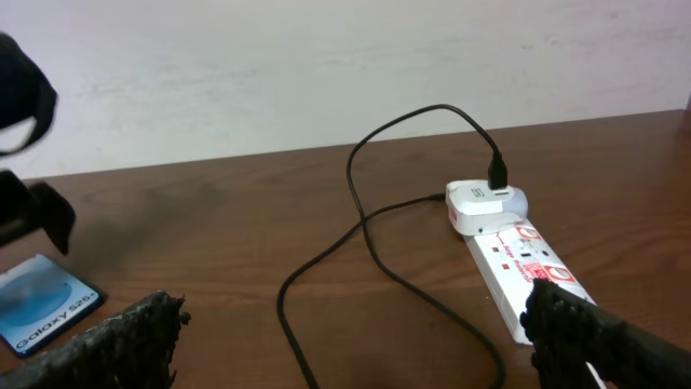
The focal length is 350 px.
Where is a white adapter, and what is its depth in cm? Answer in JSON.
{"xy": [486, 210], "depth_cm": 31.9}
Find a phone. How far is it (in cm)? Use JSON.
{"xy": [46, 297], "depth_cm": 35.0}
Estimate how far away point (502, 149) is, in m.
0.526
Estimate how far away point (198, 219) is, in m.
0.466
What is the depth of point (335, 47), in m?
0.532
